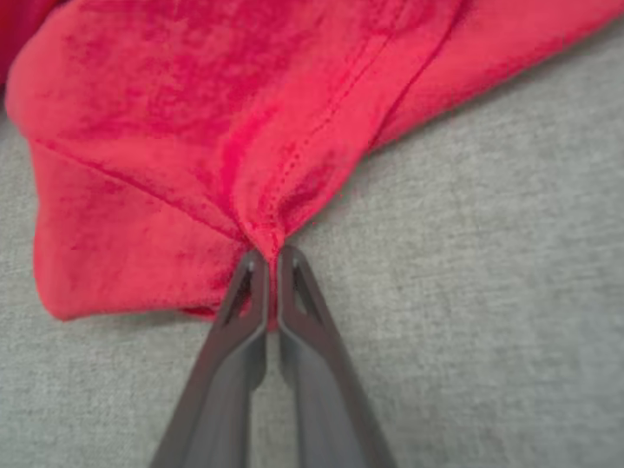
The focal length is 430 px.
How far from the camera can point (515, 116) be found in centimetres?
10.1

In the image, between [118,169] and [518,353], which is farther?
[118,169]

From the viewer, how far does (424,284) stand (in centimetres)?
9.5

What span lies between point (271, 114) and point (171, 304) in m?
0.056

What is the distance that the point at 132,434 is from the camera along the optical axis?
103 millimetres

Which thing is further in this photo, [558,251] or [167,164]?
[167,164]

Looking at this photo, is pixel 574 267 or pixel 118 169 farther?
pixel 118 169

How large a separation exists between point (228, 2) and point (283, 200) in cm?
5.6

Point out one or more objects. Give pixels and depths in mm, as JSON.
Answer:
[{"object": "red hem", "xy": [257, 203], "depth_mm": 105}]

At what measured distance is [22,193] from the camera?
143 millimetres

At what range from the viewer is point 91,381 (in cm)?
11.1

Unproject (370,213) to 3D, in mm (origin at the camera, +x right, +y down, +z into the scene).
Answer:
(13, -5, 103)

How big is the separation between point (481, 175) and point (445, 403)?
0.158 feet

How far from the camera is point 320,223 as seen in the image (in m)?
0.106

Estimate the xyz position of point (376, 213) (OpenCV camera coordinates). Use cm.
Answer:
(1.5, -0.5, 10.3)

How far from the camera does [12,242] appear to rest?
0.136m

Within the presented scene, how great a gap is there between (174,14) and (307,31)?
36 millimetres

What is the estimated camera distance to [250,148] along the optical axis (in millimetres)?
112
